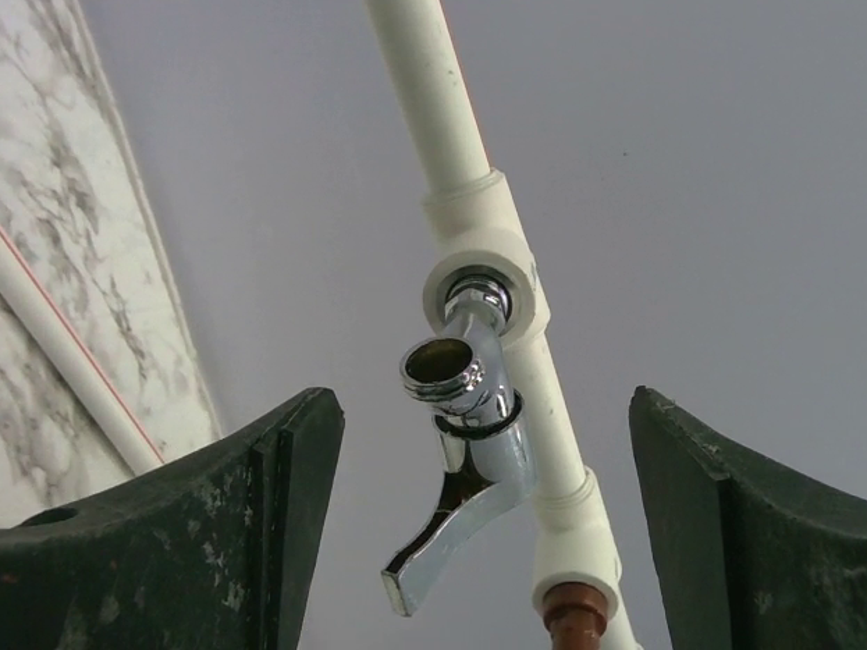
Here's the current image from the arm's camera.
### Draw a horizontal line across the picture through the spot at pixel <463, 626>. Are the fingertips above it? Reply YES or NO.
YES

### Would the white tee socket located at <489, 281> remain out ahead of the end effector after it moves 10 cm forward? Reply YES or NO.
NO

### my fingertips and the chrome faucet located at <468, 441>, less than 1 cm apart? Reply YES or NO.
NO

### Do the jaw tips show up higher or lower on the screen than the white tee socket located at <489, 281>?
lower

